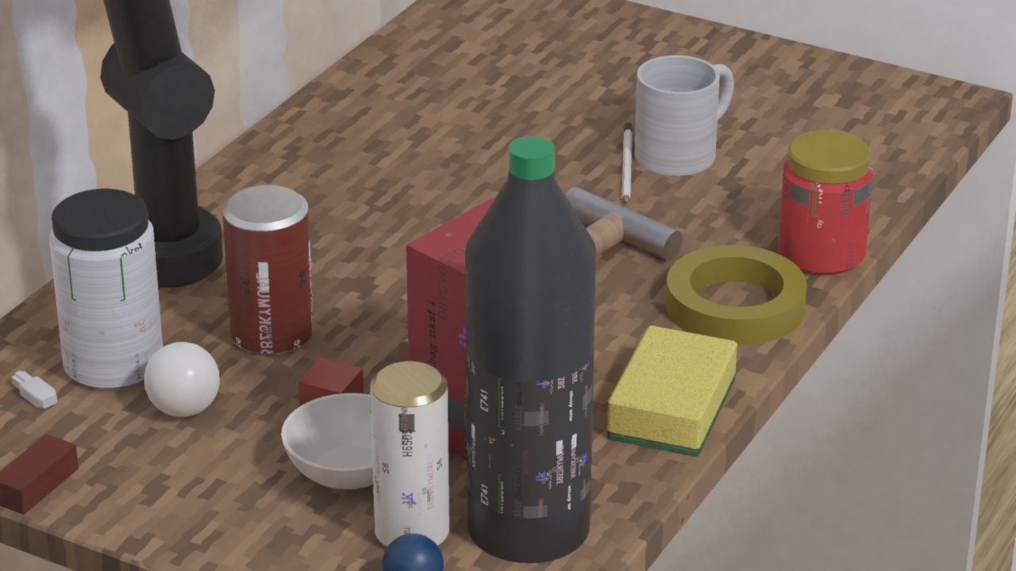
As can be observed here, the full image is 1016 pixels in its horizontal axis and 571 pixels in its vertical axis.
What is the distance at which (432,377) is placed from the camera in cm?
180.5

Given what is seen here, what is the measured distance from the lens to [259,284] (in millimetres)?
2028

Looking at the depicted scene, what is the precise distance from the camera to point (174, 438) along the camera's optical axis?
1973 mm

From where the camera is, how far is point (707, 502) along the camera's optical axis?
9.406ft

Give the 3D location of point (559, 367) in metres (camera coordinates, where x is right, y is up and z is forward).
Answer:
(0.034, -0.055, 1.764)

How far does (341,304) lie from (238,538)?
315 mm

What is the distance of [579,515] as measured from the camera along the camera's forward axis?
1848mm

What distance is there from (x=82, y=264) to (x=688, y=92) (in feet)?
1.92

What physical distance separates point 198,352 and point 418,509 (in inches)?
9.76

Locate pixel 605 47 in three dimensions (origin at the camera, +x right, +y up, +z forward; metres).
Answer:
(0.093, 0.228, 2.516)

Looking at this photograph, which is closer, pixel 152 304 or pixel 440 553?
pixel 440 553

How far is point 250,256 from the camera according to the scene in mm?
2016

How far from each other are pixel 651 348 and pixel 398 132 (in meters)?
0.46

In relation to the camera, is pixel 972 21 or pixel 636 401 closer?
pixel 636 401

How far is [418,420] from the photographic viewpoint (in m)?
1.79

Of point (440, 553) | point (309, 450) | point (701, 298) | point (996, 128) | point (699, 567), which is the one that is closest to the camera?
point (440, 553)

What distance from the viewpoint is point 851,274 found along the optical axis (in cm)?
217.1
